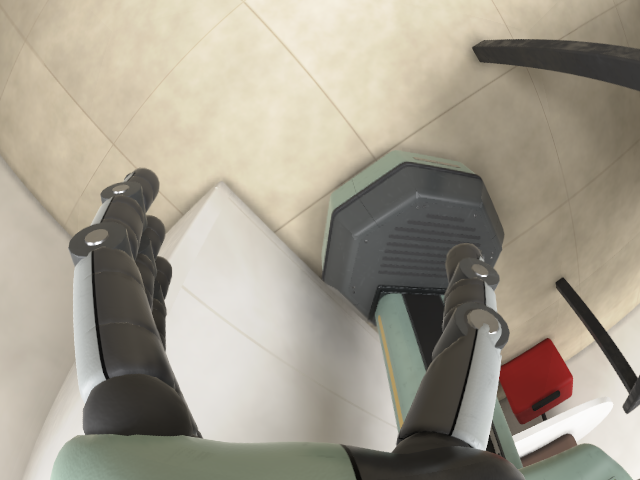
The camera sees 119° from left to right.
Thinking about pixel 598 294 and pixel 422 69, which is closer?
pixel 422 69

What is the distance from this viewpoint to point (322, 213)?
3.217 feet

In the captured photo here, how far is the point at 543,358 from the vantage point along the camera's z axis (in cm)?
135.7

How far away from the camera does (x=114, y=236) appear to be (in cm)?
6.8

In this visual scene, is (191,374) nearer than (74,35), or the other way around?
(191,374)

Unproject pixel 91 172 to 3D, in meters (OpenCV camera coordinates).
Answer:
(-0.807, -0.238, 0.862)

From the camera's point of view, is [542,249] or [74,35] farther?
[542,249]

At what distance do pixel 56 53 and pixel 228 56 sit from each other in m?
0.646

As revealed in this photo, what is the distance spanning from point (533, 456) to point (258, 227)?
4.914 feet

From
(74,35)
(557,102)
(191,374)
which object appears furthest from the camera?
(557,102)

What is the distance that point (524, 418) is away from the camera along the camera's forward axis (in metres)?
1.333

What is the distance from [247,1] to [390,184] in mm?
623

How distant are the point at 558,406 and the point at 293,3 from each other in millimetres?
2625

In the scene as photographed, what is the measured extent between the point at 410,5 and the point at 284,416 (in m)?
1.048

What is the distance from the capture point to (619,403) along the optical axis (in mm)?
1131

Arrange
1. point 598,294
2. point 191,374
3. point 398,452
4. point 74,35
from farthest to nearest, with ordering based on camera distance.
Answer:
point 598,294
point 74,35
point 191,374
point 398,452

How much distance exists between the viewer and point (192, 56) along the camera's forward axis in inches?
27.66

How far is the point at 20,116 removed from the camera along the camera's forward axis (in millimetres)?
706

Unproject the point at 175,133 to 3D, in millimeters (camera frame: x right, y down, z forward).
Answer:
(-435, -321, 820)

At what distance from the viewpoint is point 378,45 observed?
2.323ft

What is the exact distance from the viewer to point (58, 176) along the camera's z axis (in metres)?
0.855

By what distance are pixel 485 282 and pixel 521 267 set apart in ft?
4.286

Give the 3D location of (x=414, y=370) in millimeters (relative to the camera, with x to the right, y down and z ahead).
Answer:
(200, 276, 592)
